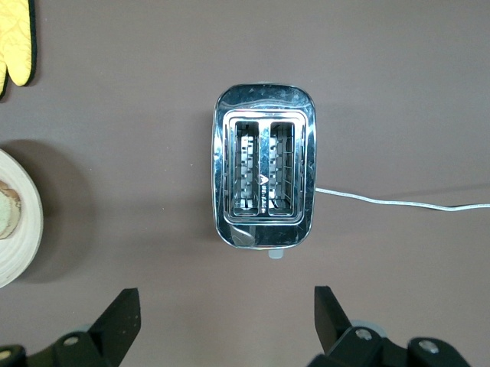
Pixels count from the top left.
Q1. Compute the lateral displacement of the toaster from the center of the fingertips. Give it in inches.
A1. 1.6 inches right

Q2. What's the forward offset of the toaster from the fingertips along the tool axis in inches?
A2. 11.2 inches

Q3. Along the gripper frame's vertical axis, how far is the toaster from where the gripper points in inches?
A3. 2.3 inches up

